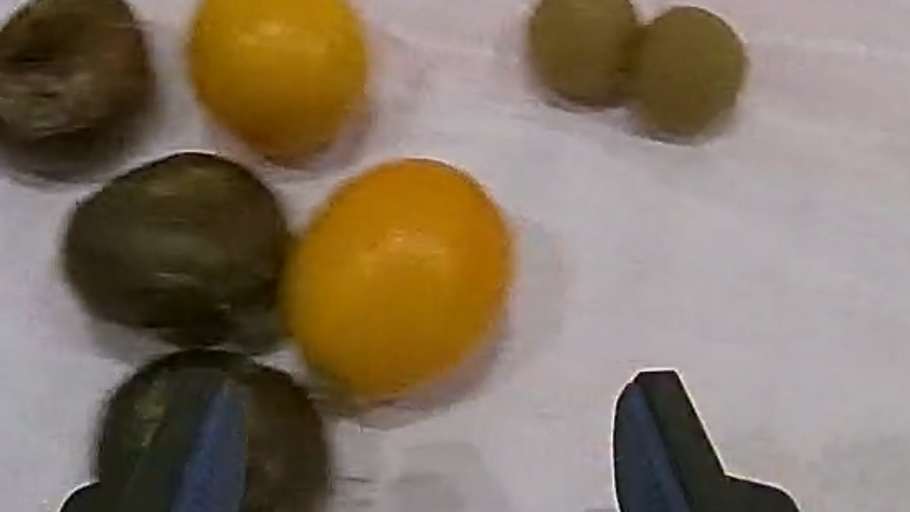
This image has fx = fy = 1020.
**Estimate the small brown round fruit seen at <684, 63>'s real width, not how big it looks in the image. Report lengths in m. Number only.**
0.022

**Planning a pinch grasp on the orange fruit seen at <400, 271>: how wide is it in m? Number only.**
0.040

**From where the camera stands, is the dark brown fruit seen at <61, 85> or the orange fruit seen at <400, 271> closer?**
orange fruit

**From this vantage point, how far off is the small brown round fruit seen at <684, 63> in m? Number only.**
0.197

